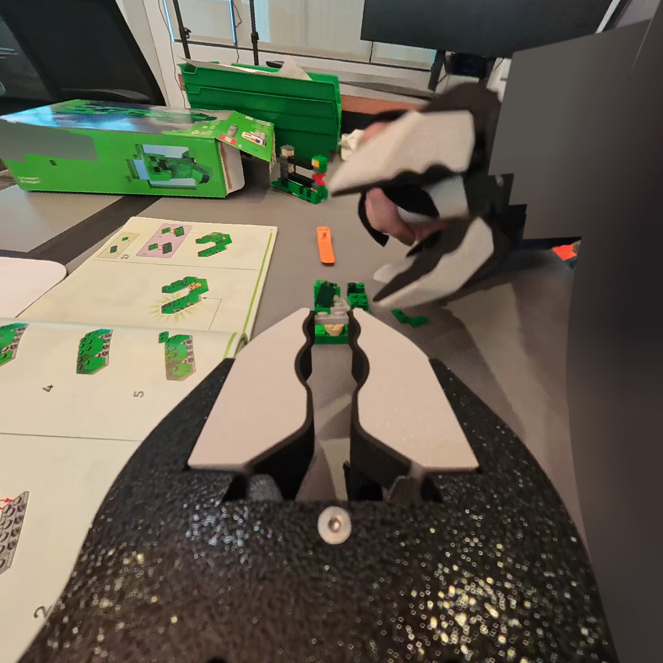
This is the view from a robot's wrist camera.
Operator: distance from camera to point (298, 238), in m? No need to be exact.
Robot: 0.35 meters.
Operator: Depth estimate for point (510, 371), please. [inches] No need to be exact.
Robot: 9 inches.
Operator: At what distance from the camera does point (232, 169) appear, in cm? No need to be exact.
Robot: 40 centimeters.
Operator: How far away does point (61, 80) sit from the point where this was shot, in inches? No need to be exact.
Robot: 34 inches.
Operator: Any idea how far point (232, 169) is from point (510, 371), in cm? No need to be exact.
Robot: 43 centimeters.
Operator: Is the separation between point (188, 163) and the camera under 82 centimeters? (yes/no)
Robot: Yes.
